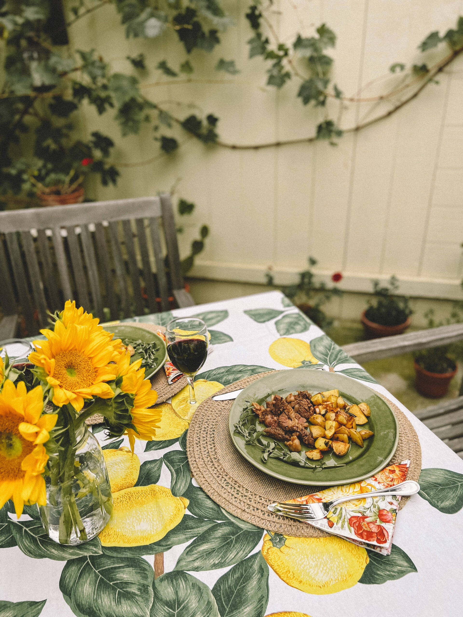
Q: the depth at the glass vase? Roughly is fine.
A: 78 cm
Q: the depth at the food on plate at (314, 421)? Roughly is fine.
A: 92 cm
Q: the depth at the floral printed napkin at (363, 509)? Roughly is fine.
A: 79 cm
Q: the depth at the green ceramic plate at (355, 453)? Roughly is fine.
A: 88 cm
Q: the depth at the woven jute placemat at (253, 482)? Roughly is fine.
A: 86 cm
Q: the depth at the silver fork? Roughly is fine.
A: 80 cm
